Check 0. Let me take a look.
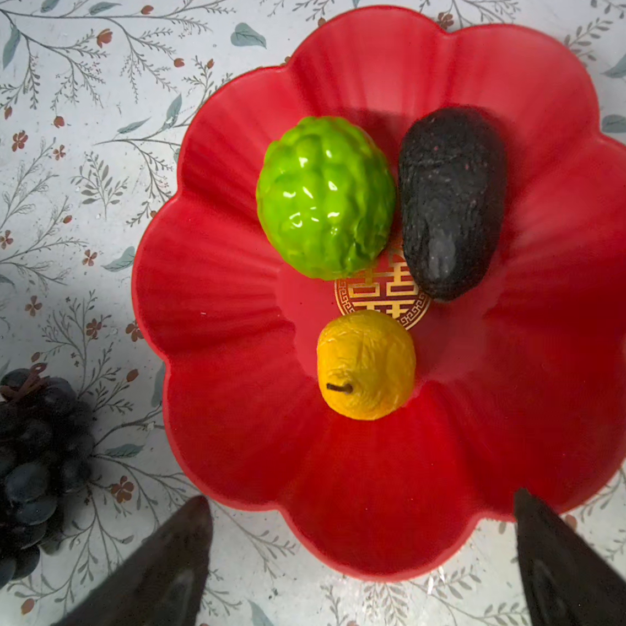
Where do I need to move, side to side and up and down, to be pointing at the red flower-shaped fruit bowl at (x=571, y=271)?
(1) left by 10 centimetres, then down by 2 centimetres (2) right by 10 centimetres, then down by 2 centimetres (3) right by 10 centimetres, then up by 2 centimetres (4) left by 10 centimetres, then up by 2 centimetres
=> (3)
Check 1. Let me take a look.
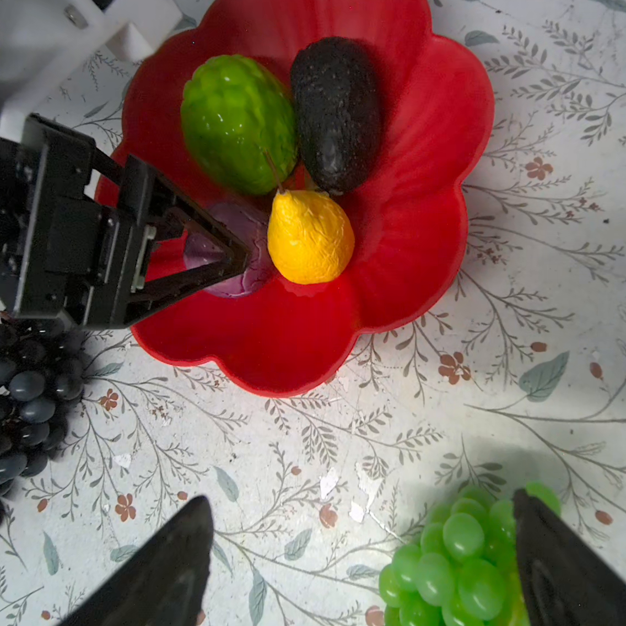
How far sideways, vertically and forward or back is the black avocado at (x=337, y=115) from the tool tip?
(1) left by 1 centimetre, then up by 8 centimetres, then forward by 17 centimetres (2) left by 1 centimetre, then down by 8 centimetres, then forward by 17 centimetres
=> (1)
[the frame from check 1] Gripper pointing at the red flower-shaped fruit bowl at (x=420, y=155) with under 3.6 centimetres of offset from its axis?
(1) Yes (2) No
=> (2)
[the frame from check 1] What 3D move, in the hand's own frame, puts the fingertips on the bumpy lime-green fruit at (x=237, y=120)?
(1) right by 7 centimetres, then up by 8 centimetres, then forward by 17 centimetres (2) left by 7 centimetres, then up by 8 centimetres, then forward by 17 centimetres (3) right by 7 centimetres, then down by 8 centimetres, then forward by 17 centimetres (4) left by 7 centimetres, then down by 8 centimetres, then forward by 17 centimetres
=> (2)
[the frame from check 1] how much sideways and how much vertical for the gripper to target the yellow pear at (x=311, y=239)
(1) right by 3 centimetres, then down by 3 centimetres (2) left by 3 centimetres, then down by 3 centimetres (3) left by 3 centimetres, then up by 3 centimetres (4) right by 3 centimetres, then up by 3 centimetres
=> (3)
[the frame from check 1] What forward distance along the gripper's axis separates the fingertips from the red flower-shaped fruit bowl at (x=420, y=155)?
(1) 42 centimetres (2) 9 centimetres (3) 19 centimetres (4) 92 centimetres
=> (3)
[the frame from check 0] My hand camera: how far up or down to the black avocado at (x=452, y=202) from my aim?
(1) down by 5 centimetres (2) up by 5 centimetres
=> (2)
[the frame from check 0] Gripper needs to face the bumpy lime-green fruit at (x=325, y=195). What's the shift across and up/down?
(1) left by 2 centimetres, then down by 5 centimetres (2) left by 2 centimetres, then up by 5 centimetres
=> (2)
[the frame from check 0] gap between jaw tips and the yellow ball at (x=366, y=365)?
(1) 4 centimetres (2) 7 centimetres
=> (2)
